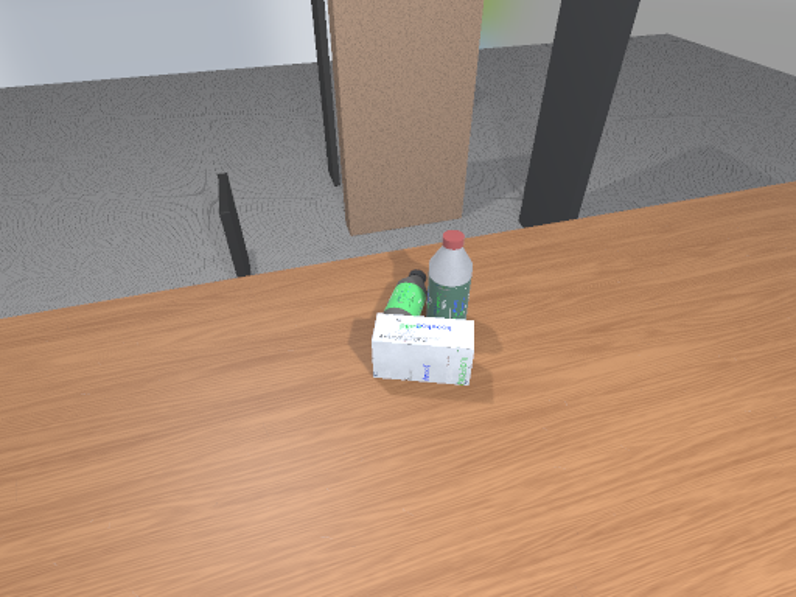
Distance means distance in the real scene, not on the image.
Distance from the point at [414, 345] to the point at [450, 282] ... 11.0 cm
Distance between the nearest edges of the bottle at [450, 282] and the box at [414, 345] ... 4.4 cm
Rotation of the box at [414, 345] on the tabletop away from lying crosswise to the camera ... 6 deg
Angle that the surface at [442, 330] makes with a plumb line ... 90 deg
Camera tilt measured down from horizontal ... 41 deg
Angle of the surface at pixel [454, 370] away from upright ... 0 deg
